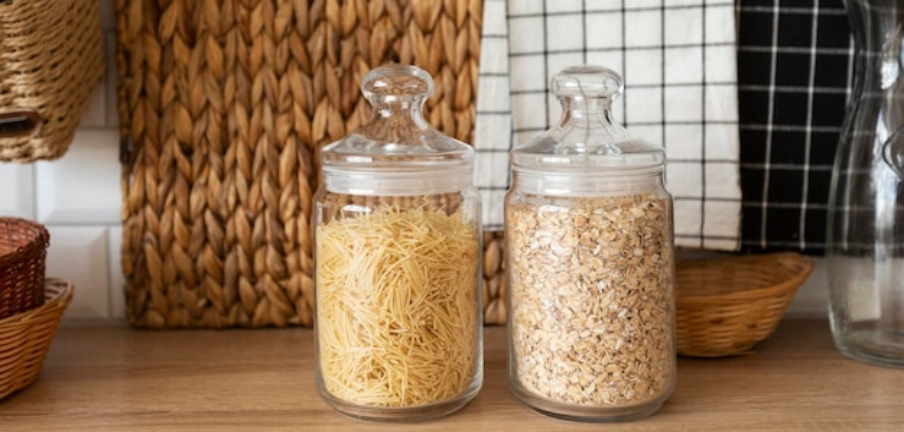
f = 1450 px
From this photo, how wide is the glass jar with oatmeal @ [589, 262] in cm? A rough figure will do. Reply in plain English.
That'd be about 10 centimeters.
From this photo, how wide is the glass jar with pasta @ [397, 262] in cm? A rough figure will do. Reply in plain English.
That'd be about 10 centimeters.
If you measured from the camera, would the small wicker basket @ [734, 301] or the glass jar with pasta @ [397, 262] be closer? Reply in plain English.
The glass jar with pasta.
